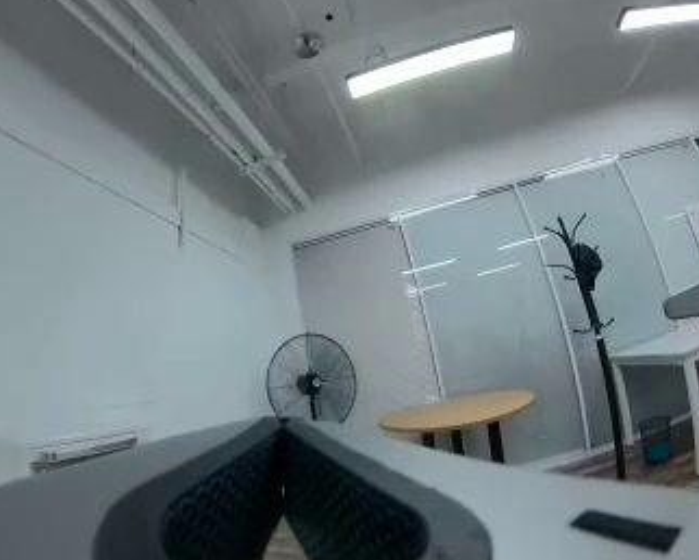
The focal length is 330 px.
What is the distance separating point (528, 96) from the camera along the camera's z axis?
2950 millimetres

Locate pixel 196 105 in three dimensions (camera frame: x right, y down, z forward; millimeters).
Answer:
(-864, -1039, 1628)

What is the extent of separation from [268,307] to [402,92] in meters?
2.568

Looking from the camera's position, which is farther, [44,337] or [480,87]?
[480,87]

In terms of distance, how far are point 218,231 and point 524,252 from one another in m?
2.514

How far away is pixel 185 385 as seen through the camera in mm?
1637

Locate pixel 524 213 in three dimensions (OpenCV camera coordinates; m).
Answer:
(1.537, -0.554, 2.783)

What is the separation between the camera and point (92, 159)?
124.4cm

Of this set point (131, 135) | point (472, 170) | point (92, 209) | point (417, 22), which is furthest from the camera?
point (472, 170)

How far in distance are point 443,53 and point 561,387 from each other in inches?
101.10

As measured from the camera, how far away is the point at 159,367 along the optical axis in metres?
1.472

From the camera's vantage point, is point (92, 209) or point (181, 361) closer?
point (92, 209)

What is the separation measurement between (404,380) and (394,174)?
1.862 meters

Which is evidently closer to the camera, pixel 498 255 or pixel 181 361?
pixel 181 361

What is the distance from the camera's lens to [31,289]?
0.860 meters

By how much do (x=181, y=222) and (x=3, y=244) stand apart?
117.6 cm

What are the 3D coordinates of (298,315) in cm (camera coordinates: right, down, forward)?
(-45.5, 32.9, 295.3)

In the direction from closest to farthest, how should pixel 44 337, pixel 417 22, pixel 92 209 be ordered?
pixel 44 337 < pixel 92 209 < pixel 417 22

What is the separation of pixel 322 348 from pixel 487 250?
5.268 ft

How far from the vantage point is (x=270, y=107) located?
2356 millimetres

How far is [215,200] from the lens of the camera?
242.6 centimetres

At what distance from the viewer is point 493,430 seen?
188.7cm

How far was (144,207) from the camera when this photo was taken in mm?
1586
